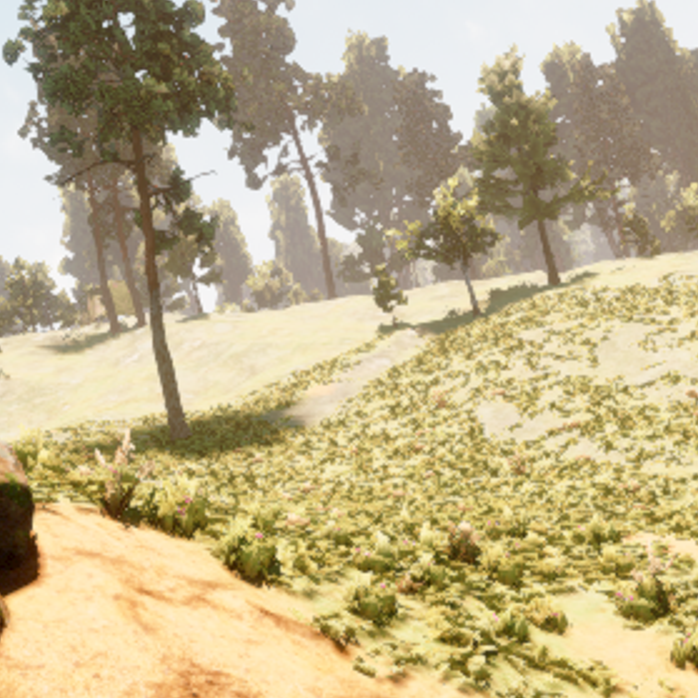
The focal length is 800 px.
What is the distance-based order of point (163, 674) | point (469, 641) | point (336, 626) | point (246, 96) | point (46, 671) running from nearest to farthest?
point (46, 671) → point (163, 674) → point (336, 626) → point (469, 641) → point (246, 96)

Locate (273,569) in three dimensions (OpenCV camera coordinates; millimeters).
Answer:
(-801, 2410, 8572)

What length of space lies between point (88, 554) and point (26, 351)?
55.1m

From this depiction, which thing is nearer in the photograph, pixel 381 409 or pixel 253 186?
pixel 381 409

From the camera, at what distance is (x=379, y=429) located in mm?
28814

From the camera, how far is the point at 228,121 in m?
35.7

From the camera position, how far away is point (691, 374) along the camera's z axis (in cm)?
2523

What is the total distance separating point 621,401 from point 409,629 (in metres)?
18.2

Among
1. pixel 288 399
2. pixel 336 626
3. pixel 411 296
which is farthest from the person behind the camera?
pixel 411 296

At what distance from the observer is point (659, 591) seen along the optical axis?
10.3 m

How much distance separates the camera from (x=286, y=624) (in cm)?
716

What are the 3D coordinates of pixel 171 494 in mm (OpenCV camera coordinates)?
(-2058, 1719, 9312)

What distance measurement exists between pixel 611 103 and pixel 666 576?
73.2 m

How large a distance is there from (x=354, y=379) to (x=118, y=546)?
1090 inches

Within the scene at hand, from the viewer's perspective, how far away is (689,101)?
256 ft

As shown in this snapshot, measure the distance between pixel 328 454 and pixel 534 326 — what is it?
37.7 feet

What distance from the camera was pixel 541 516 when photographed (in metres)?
15.7

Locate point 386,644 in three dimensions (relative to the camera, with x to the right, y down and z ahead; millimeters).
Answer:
(378, 2907, 7655)

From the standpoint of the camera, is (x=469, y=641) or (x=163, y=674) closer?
(x=163, y=674)

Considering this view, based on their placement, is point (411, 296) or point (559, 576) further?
point (411, 296)

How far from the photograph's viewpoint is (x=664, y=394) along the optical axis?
2418 cm

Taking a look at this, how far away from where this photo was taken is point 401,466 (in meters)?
23.9

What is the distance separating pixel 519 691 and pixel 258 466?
18189 millimetres
